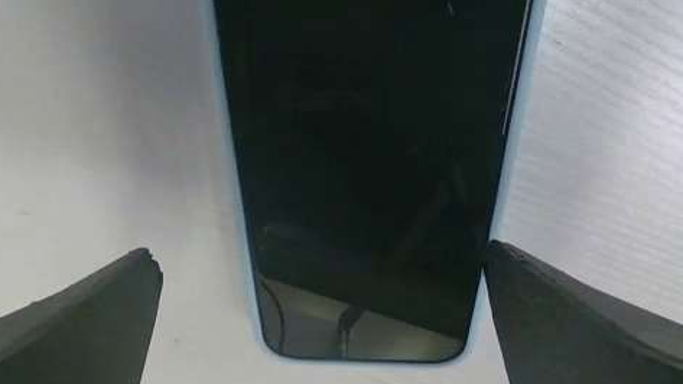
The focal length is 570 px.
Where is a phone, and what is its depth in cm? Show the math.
Pixel: (376, 130)
Endpoints: (233, 139), (506, 139)
Apparent span = 506 - 233 = 273 px
Physical span ≈ 6.8 cm
Depth = focal length · physical span / apparent span = 570 · 6.8 / 273 = 14.2 cm
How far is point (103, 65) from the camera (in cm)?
14.6
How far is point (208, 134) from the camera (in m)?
0.157
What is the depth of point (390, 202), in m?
0.153
